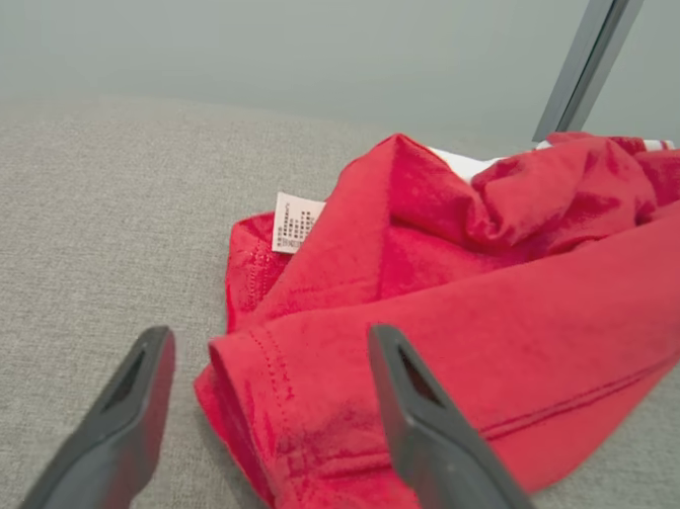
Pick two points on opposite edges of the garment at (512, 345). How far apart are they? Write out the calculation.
Physical size ≈ 14.1 cm
Edge pixels: (412, 141), (573, 468)
Apparent size = √((573 − 412)² + (468 − 141)²) = 364 px
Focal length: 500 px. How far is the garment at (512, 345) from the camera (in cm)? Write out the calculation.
Distance = focal length × physical size / apparent size = 500 × 14.1 / 364 = 19.4 cm
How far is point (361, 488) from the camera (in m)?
0.142
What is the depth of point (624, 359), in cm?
18.8
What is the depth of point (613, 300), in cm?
19.3
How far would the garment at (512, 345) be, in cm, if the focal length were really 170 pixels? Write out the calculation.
Distance = focal length × physical size / apparent size = 170 × 14.1 / 364 = 6.6 cm
